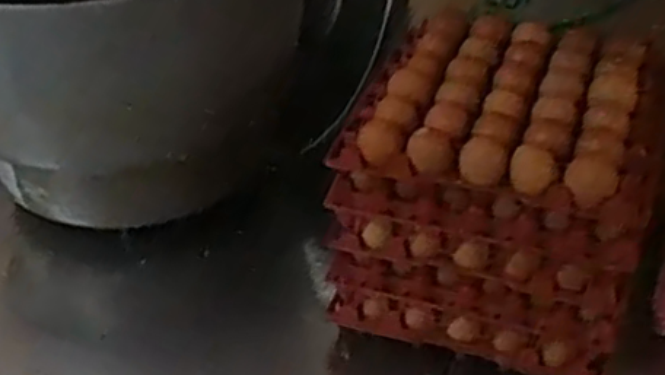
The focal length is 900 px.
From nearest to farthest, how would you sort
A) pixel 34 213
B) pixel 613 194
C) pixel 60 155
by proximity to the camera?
pixel 613 194, pixel 60 155, pixel 34 213

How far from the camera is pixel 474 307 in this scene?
92.1 centimetres

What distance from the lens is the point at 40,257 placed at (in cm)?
116.1

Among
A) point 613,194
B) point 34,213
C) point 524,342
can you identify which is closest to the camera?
point 613,194

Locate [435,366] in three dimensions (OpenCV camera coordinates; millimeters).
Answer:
(109, 191, 965)

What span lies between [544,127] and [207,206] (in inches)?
17.39

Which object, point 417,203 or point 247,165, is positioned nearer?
point 417,203

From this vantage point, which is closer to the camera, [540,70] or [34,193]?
[540,70]

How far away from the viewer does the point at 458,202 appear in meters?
0.86

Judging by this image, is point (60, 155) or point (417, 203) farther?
point (60, 155)

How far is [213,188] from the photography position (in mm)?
1099

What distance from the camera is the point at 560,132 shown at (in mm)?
861

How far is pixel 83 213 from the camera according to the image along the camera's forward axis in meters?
1.09

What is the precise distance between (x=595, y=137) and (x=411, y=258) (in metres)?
0.21

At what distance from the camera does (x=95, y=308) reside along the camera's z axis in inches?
46.24

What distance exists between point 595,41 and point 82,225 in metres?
0.64

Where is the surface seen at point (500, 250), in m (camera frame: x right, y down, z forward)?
(0.160, 0.060, 0.865)

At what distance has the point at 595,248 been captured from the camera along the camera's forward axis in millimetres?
824

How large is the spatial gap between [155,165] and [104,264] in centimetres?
19.1

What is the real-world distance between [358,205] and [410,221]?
53mm

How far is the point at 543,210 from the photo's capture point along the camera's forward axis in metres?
0.82

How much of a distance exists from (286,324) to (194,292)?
128 millimetres

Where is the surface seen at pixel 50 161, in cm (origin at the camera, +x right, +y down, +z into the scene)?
(-32.8, -3.1, 103.4)
